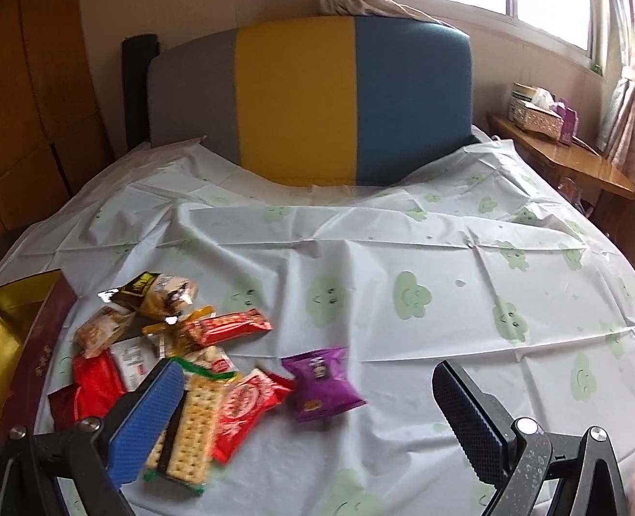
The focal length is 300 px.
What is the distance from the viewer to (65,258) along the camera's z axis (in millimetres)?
400

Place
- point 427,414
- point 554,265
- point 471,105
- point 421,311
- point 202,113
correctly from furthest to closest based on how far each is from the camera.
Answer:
point 202,113 > point 471,105 > point 554,265 > point 421,311 > point 427,414

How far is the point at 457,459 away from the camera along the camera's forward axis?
7.13 inches

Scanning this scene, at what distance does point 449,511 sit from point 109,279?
1.526ft

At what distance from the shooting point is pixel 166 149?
810 millimetres

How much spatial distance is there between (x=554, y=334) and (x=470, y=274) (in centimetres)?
13.6

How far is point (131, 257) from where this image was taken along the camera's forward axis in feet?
1.22

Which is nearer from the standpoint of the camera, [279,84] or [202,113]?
[279,84]

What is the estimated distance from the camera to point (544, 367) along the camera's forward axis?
0.23 meters

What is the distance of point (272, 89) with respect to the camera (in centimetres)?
81.3

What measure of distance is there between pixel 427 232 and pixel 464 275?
0.293 ft

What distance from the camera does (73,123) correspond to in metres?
0.94

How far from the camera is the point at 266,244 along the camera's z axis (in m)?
0.39

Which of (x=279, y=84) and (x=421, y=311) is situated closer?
(x=421, y=311)

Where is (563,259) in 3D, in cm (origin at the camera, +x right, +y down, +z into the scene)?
(38.7, -0.4, 35.2)

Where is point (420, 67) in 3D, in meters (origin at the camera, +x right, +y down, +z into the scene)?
(0.310, -0.572, 0.725)

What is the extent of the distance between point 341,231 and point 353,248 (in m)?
0.04

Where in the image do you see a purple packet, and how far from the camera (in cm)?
[322, 383], 22.0 cm

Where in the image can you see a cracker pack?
(190, 425)

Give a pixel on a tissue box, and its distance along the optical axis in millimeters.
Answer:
(535,113), 746 millimeters
